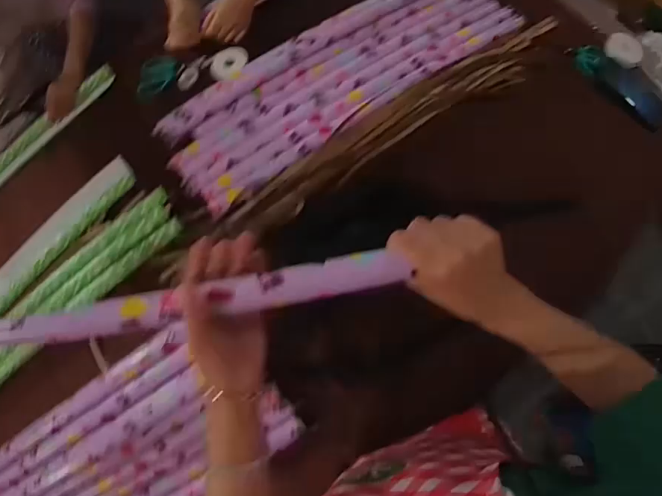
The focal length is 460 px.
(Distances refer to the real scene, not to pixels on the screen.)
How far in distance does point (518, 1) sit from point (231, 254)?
0.835 metres

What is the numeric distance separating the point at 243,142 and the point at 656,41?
979mm

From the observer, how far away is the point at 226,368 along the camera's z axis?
38.0cm

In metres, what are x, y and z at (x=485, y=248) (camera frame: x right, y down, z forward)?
(0.130, 0.001, 0.370)

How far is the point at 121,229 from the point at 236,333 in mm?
452

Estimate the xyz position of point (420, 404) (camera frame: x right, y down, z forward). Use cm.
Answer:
(12.7, 22.7, 62.6)

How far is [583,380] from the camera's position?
36.0 centimetres

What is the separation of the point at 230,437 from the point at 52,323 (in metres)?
0.195

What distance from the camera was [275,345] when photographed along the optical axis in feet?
2.065

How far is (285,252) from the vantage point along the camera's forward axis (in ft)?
2.286

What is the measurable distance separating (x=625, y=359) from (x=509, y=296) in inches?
5.47

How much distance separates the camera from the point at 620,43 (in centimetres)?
74.9

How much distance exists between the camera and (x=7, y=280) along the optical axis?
72.3 cm

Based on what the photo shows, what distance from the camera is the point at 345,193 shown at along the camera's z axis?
2.344ft

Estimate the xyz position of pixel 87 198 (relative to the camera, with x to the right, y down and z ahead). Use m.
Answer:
(-0.445, -0.085, 0.751)

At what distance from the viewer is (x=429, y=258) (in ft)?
1.238

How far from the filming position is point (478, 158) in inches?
28.25
